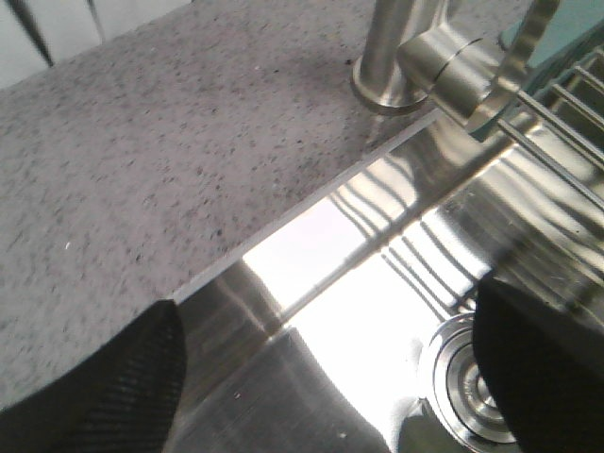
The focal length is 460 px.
Which is the closer of the two, point (388,415) or point (128,167)?
=> Point (128,167).
What's the depth to point (327,304)?
=> 17.0 inches.
Let me know the depth of point (173,403).
=> 4.0 inches.
How far does point (142,221) lie from the point of view of this shot?
=> 10.1 inches.
please estimate depth for point (349,146)
=> 11.5 inches.
Is point (42,135) nearer than 18 inches to the camera or not?
=> Yes.
How long would a straight line from point (349,146) to point (128,167) be?
=> 5.3 inches.
